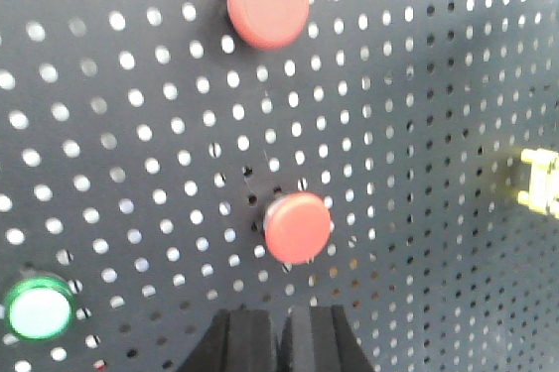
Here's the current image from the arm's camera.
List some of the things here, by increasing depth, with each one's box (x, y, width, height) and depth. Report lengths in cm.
- green round knob: [4, 276, 72, 64]; 21.8 cm
- red round knob: [264, 192, 68, 72]; 25.9 cm

